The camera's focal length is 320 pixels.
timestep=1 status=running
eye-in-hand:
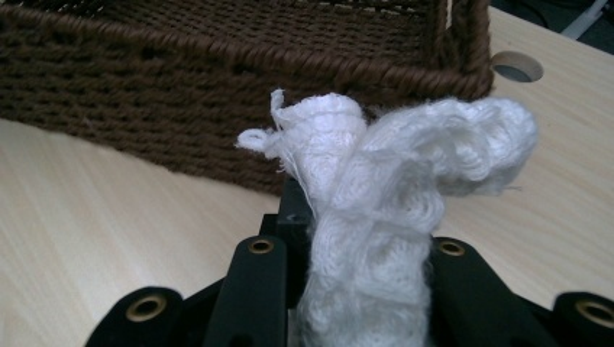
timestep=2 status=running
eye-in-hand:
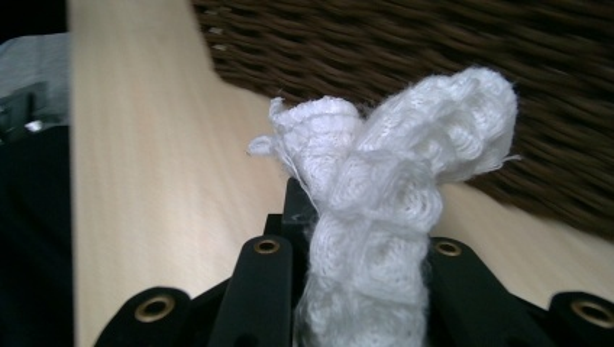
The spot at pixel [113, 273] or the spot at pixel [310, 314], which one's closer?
The spot at pixel [310, 314], I think.
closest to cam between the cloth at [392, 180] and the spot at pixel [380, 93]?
The cloth at [392, 180], it seems.
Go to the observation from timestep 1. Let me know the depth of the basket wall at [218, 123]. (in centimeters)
The depth is 18.8 cm.
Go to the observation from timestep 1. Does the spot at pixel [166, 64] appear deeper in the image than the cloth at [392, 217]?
Yes
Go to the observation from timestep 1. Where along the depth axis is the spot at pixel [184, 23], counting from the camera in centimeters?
The spot at pixel [184, 23] sits about 35.4 cm away.
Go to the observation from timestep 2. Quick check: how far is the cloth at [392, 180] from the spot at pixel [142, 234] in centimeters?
About 13.9 cm.
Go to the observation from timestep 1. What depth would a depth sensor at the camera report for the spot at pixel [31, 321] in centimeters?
The camera is 19.3 cm from the spot at pixel [31, 321].
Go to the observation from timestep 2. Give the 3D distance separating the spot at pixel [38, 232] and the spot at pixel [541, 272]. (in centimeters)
~32.5 cm
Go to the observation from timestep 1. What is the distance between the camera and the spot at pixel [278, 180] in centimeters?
21.7 cm, roughly.
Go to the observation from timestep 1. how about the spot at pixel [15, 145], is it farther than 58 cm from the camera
No
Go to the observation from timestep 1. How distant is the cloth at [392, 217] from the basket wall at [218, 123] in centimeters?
The distance is about 14.4 cm.
